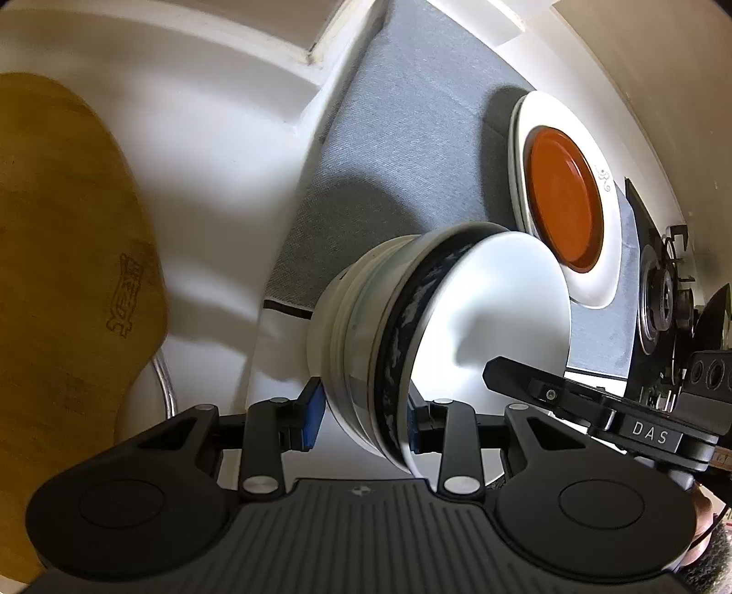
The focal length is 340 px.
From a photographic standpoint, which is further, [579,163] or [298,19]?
[579,163]

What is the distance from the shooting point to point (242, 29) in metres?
0.112

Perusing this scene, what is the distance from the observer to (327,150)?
187mm

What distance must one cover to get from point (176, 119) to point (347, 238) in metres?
0.124

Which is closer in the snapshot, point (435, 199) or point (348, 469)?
point (348, 469)

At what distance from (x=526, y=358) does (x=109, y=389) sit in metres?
0.217

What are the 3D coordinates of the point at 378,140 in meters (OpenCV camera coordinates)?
(0.011, -0.106, 0.202)

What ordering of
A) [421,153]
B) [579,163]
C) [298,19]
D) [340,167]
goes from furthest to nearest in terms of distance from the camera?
[579,163]
[421,153]
[340,167]
[298,19]

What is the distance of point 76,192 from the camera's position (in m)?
0.119

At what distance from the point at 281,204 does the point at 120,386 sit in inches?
5.05

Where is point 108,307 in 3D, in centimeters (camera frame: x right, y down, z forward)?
(-11.9, 0.1, 13.0)

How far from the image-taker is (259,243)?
0.578 feet

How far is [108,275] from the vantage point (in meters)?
0.130

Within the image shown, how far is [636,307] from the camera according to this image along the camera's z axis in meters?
0.396

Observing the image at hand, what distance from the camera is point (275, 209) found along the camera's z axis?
0.179 metres

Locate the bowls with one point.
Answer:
(411, 347)

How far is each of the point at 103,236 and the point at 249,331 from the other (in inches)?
3.62

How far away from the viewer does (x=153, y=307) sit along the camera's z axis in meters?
0.141
